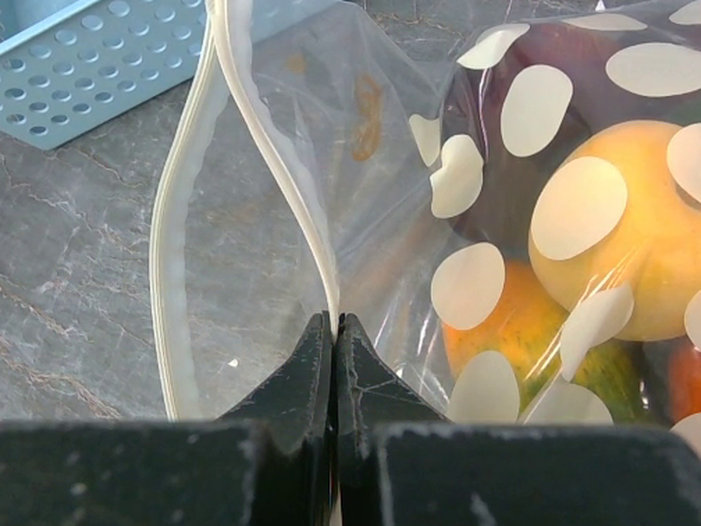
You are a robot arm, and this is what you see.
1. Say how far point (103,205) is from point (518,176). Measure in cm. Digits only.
23
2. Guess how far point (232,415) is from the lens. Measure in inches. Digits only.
3
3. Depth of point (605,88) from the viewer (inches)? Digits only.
7
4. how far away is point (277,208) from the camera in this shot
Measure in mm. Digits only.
279
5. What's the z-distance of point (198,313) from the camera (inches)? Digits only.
11
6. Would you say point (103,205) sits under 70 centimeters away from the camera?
yes
